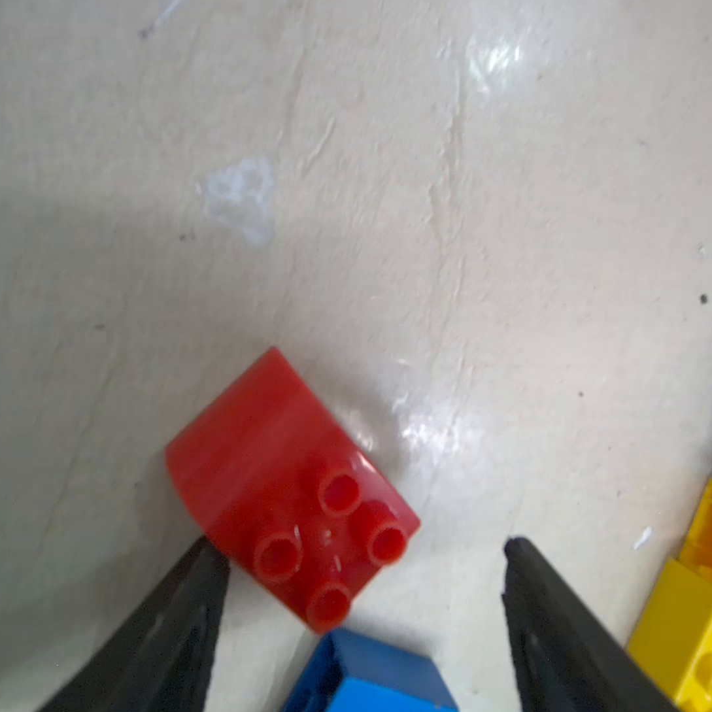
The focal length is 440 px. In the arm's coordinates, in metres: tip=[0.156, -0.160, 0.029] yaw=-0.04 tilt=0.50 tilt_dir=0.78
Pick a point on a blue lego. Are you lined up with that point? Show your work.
Blue lego: at (364, 679)
Going straight down, the gripper lands at: (363, 568)
Gap right in the picture: about 0.003 m
Gap up in the picture: about -0.033 m
Picture right, in the arm's axes = (cos(yaw), sin(yaw)) = (cos(-0.04), sin(-0.04)) = (0.999, -0.040)
Picture up, in the arm's axes = (-sin(yaw), cos(yaw)) = (0.040, 0.999)
Move = gap right * picture right + gap up * picture up = 0.003 * (0.999, -0.040) + (-0.033) * (0.040, 0.999) = (0.002, -0.033) m
Target = tip + move = (0.156, -0.160) + (0.002, -0.033) = (0.158, -0.193) m
Length of the move = sqrt(0.002^2 + (-0.033)^2) = 0.033 m
Lined up (within 0.02 m)? 0.033 >= 0.02, so no
